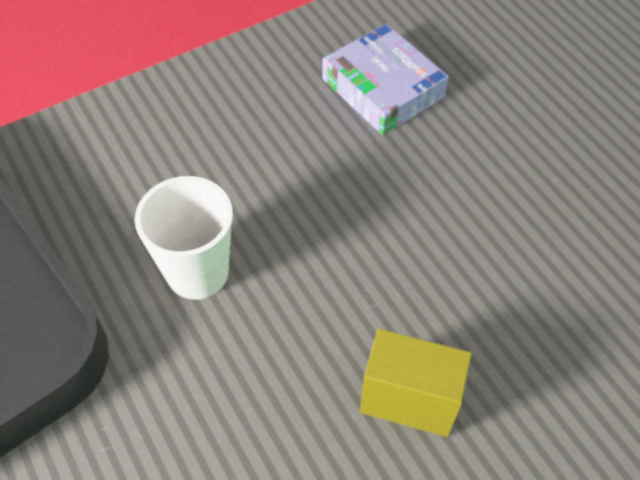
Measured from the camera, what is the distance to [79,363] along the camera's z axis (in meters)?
0.553

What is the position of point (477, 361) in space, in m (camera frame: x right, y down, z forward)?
(0.119, 0.092, 0.599)

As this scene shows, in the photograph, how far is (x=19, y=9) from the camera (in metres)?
2.158

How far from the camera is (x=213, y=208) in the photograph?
0.603 m

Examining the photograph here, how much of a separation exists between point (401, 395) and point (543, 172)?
273 mm

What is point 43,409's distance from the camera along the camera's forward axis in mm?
550

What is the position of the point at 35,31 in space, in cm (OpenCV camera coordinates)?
(-75.6, -55.4, 211.2)

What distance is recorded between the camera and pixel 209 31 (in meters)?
2.115

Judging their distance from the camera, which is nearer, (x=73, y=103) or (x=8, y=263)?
(x=8, y=263)

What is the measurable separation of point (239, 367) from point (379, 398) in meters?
0.114

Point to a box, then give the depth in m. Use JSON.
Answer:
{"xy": [414, 382], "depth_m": 0.519}

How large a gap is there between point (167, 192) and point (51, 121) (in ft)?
0.660

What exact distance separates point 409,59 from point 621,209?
23.0 cm

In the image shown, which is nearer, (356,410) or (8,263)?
(356,410)

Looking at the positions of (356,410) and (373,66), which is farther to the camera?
(373,66)

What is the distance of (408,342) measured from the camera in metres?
0.534

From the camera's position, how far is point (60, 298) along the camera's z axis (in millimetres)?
623

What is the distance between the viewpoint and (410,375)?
52.1cm
